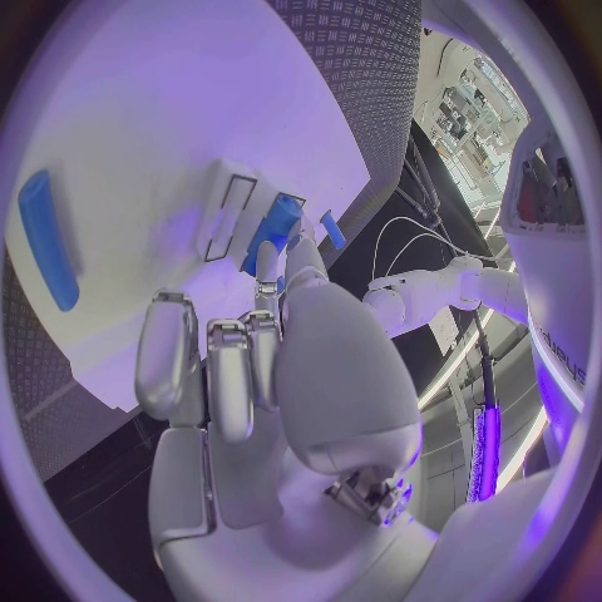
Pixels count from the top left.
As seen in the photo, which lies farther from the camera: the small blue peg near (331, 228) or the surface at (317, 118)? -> the small blue peg near (331, 228)
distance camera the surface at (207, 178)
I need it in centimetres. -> around 7.5 cm
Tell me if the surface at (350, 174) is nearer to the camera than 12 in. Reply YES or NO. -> YES
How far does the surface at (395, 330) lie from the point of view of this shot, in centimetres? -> around 31.4 cm
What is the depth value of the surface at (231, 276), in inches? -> around 6.7 in
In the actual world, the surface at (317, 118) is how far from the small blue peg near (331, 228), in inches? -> around 4.9 in
